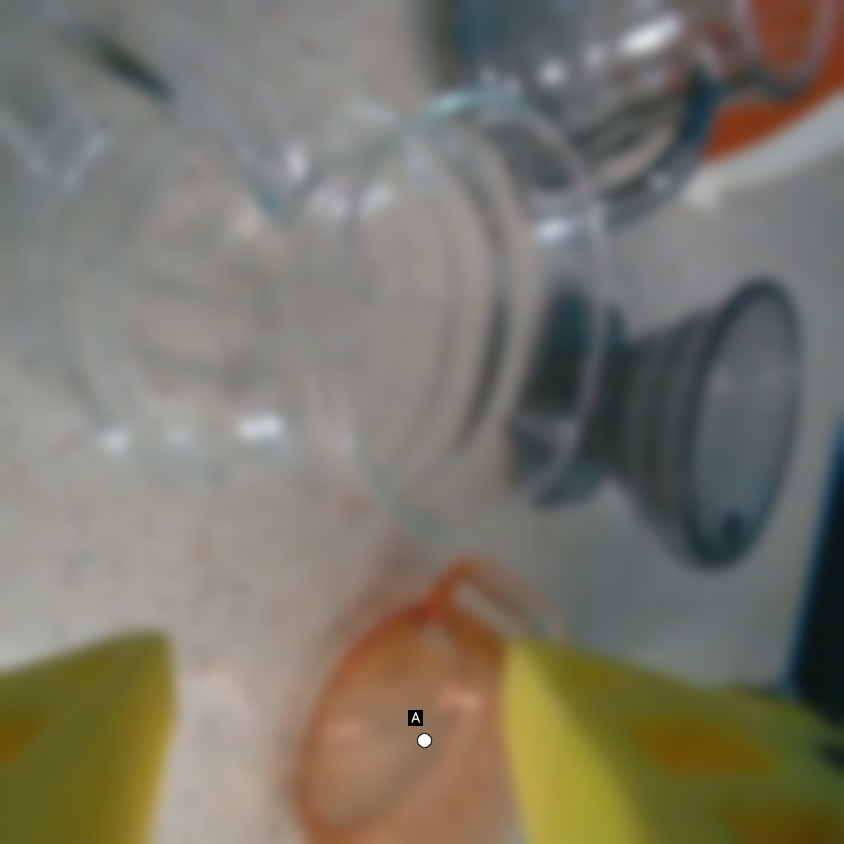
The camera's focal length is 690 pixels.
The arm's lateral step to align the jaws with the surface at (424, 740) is 4 cm to the right.
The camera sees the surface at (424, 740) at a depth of 28 cm.
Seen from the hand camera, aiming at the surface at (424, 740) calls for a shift down.
